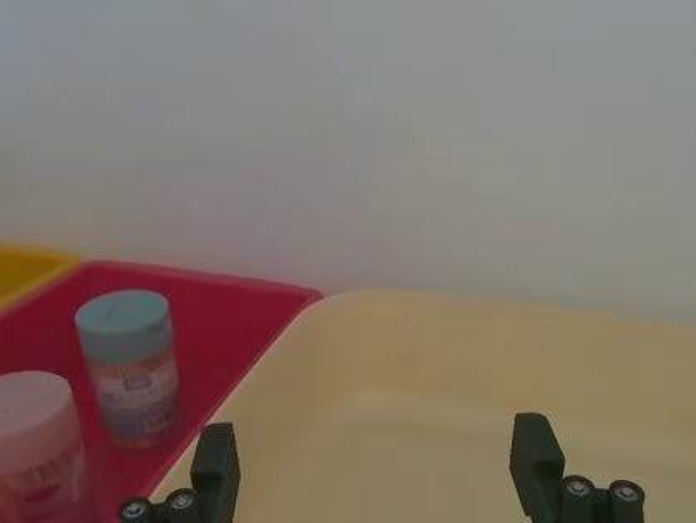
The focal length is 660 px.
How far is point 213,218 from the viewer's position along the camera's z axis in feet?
1.518

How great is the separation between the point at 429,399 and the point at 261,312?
0.120m

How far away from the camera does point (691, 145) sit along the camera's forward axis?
0.341 meters

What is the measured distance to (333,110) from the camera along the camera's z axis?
1.328 feet

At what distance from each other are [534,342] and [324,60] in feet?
0.674

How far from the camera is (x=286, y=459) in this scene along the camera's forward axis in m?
0.348

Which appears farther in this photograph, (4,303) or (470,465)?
(4,303)

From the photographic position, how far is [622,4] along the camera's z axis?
0.327m

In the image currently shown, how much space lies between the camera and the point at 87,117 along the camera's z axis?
0.463m

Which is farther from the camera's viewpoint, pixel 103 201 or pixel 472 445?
pixel 103 201

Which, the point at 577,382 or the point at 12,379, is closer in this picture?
the point at 12,379

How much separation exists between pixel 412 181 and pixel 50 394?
236 mm

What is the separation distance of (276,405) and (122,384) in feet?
0.283

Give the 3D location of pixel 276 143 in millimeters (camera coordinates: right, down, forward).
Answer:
(-46, -75, 426)

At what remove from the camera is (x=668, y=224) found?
0.362 metres

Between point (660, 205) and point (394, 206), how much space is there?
15.3cm

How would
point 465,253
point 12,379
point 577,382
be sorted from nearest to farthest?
point 12,379, point 577,382, point 465,253

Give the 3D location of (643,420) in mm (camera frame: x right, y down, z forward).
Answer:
(170, 92, 367)

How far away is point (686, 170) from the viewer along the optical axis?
34.8 cm

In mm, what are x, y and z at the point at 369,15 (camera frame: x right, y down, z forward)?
(12, -136, 374)

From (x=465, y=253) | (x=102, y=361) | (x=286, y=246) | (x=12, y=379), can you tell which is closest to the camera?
(x=12, y=379)

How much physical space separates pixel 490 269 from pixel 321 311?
11.3 centimetres

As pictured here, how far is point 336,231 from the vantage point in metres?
0.436
